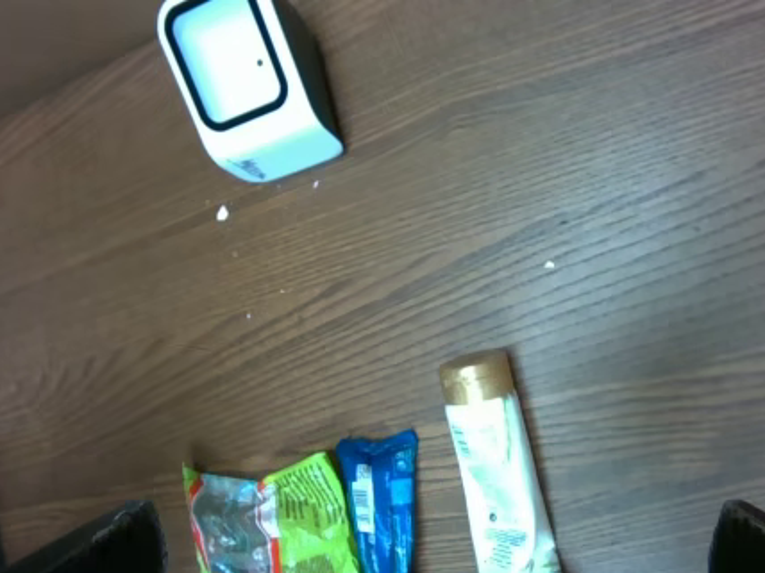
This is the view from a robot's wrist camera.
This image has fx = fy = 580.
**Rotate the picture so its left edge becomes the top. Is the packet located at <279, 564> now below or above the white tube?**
above

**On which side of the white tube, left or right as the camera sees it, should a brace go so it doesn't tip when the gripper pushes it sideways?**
right

